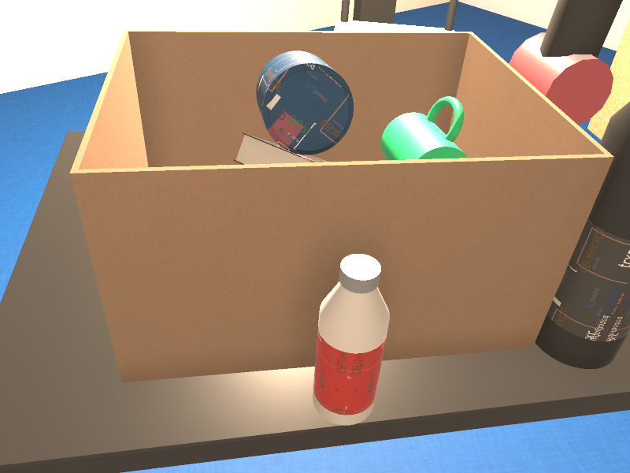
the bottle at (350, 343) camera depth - 42.0 cm.
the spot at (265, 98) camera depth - 48.4 cm.
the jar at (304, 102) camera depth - 48.7 cm.
